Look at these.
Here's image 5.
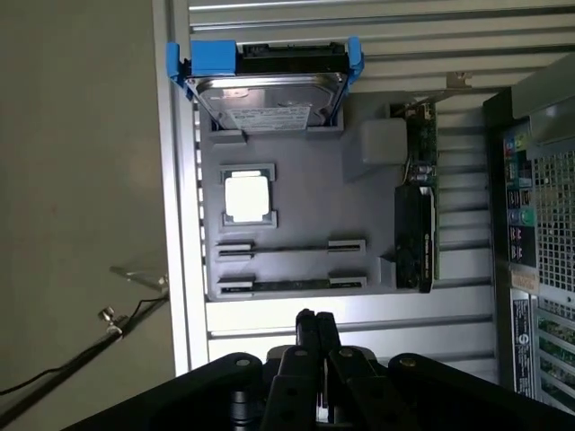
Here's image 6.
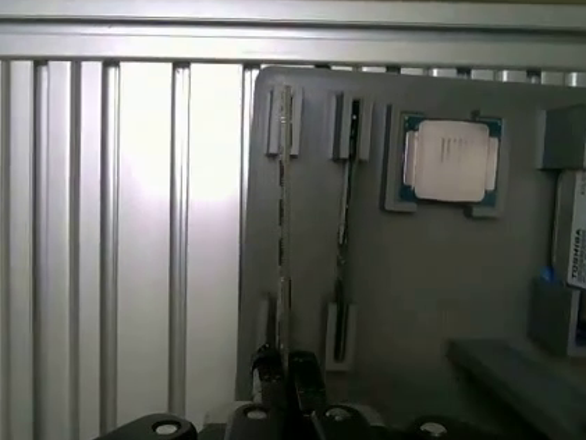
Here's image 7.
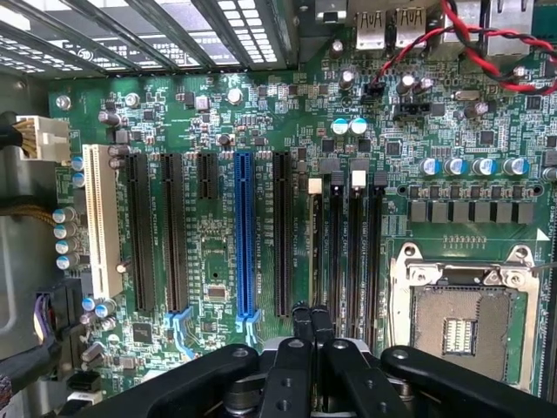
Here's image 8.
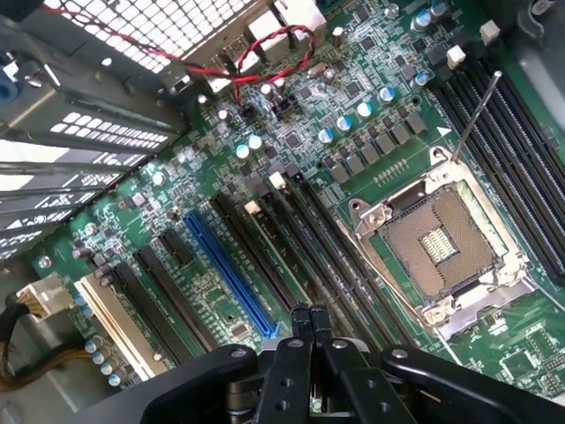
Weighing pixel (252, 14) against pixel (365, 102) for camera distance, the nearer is pixel (252, 14).
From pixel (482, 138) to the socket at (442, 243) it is 7 centimetres.
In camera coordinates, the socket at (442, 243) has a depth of 21 centimetres.
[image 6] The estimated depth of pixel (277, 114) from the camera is 28 centimetres.
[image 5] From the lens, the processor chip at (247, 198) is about 35 centimetres away.
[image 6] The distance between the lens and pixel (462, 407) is 32 centimetres.
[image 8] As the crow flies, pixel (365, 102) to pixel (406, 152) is 4 centimetres.
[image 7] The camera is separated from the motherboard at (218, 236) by 19 centimetres.
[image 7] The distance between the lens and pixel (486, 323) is 18 centimetres.
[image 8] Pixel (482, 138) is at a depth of 20 centimetres.
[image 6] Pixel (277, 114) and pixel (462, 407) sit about 19 centimetres from each other.
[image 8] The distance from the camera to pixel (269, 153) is 21 centimetres.
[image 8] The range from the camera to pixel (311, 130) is 21 centimetres.
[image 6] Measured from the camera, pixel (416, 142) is 29 centimetres away.
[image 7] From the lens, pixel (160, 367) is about 21 centimetres away.
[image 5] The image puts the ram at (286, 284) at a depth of 35 centimetres.
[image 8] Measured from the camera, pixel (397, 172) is 21 centimetres away.
